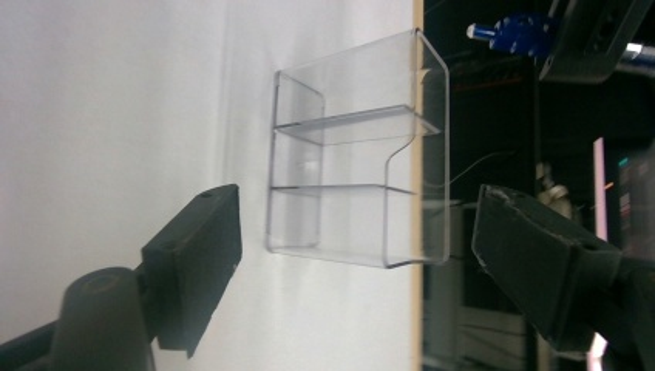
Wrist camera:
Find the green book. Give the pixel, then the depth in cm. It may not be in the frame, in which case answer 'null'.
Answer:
null
Locate the organizer and estimate the distance from the camera (cm). It may not be in the frame, in which case answer 'null'.
Answer:
359,186, 18.2 cm
Of the spot at pixel 95,142 and the spot at pixel 349,243, which has the smaller depth?
Answer:
the spot at pixel 95,142
Taking depth into account, what's the distance between the spot at pixel 300,146 and the spot at pixel 447,339 in cm?
Answer:
~166.2 cm
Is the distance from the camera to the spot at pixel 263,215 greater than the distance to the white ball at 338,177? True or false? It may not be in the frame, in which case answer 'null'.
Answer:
null
